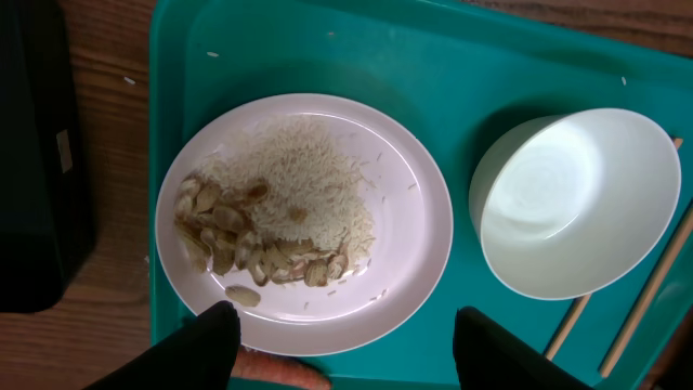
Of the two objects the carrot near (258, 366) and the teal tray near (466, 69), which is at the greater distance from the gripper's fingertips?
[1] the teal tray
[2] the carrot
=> 2
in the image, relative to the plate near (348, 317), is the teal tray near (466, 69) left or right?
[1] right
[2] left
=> 1
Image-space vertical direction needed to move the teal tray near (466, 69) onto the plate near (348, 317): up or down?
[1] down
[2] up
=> 1
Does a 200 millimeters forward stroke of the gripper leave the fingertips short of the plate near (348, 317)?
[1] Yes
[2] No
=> 2
